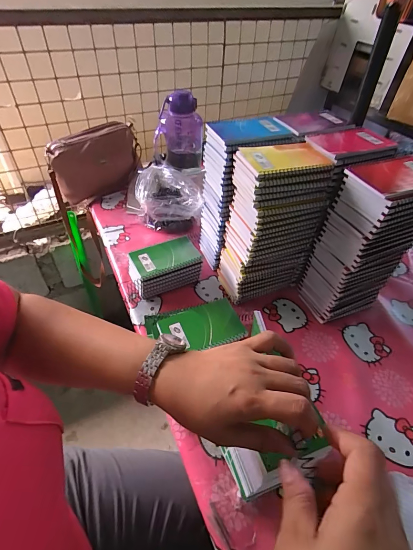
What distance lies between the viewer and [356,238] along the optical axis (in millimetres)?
469

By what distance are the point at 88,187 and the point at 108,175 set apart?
0.248ft

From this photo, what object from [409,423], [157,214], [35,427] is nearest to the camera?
[35,427]

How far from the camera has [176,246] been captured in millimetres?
632

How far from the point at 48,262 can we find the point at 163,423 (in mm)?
704

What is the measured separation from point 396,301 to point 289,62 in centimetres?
89.5

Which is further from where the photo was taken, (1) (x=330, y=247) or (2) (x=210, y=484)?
(1) (x=330, y=247)

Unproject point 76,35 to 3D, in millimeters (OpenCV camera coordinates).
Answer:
(-315, -577, 739)

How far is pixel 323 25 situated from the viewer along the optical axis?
1020 millimetres

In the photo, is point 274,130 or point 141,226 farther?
point 141,226

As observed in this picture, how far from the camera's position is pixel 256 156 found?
48.0 cm

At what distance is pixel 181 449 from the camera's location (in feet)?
1.445

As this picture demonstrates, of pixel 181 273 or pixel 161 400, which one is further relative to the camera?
pixel 181 273

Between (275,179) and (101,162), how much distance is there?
1.944 feet

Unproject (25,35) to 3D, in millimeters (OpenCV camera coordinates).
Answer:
(-411, -545, 695)

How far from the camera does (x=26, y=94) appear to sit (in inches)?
30.29

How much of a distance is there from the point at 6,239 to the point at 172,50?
76.2 cm

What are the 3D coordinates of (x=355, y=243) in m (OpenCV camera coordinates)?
(0.230, -0.049, 0.473)

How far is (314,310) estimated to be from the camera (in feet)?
2.011

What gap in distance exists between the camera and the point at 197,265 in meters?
0.621

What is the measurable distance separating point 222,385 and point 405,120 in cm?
107.2

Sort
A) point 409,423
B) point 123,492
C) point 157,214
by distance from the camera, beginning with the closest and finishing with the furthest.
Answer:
point 123,492, point 409,423, point 157,214

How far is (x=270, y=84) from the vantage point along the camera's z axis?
42.46 inches
